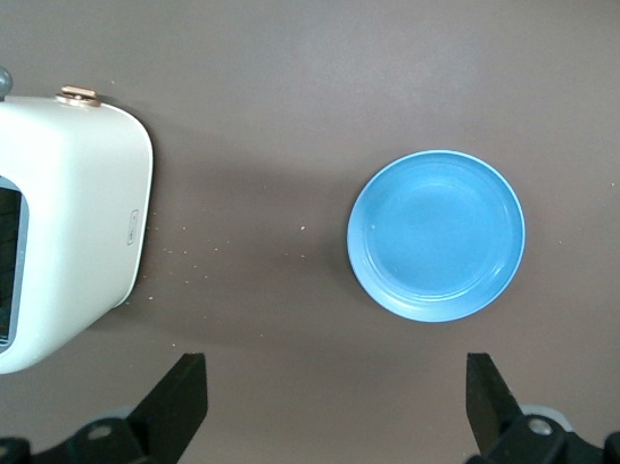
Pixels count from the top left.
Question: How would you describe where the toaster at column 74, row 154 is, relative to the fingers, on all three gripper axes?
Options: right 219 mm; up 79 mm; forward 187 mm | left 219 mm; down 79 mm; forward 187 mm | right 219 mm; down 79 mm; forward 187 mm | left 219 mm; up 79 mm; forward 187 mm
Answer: left 219 mm; up 79 mm; forward 187 mm

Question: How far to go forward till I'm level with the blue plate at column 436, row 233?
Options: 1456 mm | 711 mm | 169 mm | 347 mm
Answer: 347 mm

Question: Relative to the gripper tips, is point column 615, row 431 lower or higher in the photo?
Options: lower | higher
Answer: lower

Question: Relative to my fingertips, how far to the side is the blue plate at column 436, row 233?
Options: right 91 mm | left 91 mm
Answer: right 91 mm

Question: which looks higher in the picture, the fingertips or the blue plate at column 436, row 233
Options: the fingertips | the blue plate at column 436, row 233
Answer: the blue plate at column 436, row 233

